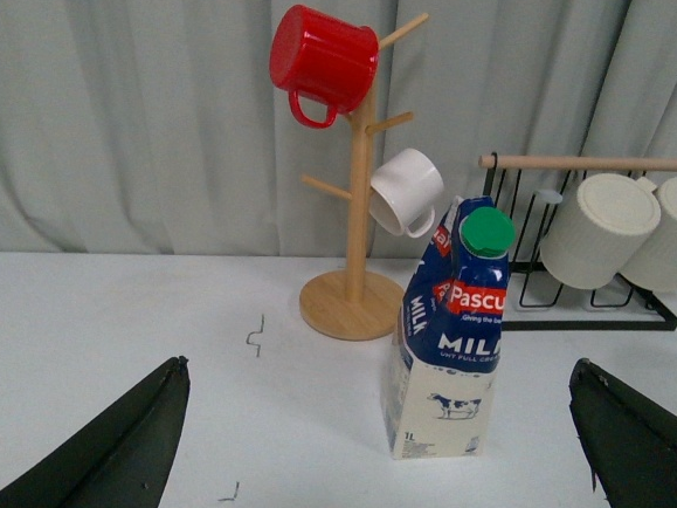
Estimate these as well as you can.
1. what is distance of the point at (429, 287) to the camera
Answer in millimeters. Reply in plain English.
Depth: 347 millimetres.
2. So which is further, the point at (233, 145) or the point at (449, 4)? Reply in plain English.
Probably the point at (233, 145).
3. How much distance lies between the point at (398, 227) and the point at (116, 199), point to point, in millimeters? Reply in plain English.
That's roughly 350 millimetres.
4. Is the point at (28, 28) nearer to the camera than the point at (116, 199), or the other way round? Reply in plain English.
the point at (28, 28)
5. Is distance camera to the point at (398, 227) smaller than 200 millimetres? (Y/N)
N
